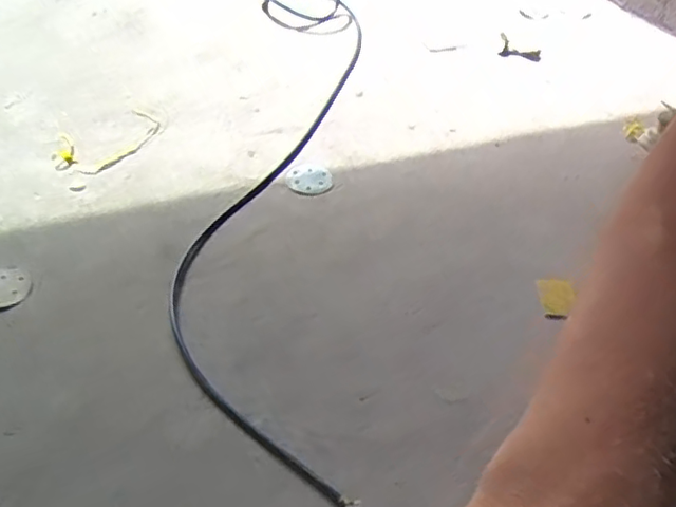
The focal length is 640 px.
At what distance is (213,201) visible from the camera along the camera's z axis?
1.425m

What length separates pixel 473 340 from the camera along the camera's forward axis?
119.7 centimetres

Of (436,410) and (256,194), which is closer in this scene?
(436,410)

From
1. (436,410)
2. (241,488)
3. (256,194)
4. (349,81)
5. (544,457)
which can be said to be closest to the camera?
(544,457)

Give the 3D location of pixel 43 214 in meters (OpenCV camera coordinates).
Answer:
(-0.618, -0.081, 1.353)

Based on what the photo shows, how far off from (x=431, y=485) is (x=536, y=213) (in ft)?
2.552

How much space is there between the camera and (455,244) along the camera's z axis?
144.5 centimetres

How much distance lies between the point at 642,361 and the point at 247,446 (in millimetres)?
866

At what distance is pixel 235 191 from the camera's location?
1.455 meters

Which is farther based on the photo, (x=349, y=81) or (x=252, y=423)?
(x=349, y=81)

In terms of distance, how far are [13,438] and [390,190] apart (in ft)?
3.080

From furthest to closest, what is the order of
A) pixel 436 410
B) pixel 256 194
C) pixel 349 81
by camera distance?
pixel 349 81 → pixel 256 194 → pixel 436 410

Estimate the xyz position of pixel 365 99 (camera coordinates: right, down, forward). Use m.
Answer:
(0.079, -0.434, 1.819)

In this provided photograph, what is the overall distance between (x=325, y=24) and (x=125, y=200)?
3.418 ft

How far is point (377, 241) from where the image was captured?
1383 mm

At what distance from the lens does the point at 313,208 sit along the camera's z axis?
1437 millimetres

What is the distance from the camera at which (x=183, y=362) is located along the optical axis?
112.7cm

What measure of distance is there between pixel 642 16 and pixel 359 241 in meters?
1.580

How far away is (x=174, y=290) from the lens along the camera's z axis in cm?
124.2

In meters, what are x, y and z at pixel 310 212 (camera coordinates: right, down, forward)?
(-0.062, -0.090, 1.425)

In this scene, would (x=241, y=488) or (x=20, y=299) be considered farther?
(x=20, y=299)

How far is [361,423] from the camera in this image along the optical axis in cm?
104.7

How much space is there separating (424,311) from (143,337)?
1.718 feet
